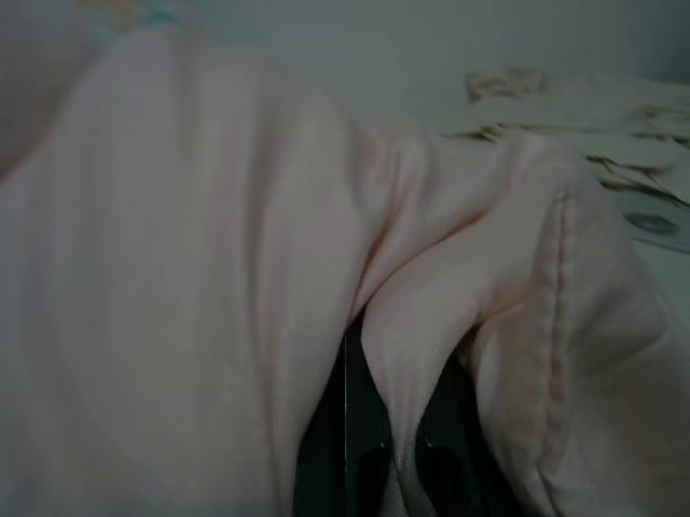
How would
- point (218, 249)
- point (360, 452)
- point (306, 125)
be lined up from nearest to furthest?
point (360, 452) < point (218, 249) < point (306, 125)

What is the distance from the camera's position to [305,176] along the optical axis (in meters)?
0.104

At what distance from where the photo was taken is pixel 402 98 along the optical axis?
0.923 metres

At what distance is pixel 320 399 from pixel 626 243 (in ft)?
0.191

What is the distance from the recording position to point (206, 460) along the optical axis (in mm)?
67

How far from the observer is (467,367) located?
74 millimetres

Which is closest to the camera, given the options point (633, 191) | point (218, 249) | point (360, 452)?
point (360, 452)

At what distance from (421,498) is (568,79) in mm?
1090

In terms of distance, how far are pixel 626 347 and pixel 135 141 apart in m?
0.108

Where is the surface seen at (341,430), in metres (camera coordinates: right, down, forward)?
(0.000, 0.027, 0.066)

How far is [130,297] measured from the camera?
3.21 inches

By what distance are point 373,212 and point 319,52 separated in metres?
0.867

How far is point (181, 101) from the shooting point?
111 millimetres

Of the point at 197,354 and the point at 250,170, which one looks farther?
the point at 250,170

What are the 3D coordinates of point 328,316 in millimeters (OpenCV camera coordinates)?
(-3, 11, 79)

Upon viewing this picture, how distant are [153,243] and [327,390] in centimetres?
4.6

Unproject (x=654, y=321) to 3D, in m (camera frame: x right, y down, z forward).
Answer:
(0.049, 0.011, 0.069)

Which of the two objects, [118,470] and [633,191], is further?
[633,191]

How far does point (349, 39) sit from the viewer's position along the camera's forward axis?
0.868 metres

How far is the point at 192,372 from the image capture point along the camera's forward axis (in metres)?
0.073

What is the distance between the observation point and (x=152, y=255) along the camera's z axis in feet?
0.283

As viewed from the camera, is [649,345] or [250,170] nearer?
[649,345]
